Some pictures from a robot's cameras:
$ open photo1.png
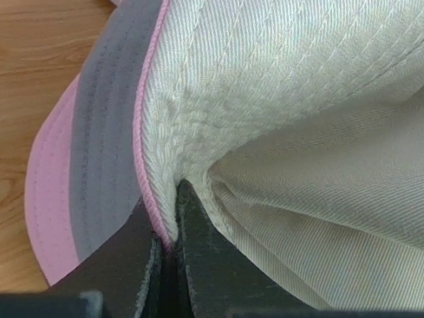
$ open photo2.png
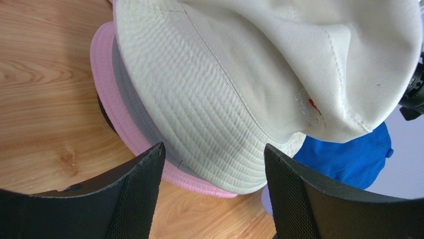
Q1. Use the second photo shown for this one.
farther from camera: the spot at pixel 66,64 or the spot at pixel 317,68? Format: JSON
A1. {"estimate": "spot at pixel 66,64"}

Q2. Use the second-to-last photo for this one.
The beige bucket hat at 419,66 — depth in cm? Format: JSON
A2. {"estimate_cm": 16.3}

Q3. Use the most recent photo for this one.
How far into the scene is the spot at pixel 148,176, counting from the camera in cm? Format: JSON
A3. {"estimate_cm": 11.3}

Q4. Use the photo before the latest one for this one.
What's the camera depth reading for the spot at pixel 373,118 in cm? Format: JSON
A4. {"estimate_cm": 17.2}

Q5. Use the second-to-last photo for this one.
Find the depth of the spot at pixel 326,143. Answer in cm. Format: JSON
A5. {"estimate_cm": 17.1}

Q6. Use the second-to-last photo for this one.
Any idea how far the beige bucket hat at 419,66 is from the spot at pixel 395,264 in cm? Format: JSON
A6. {"estimate_cm": 6.3}

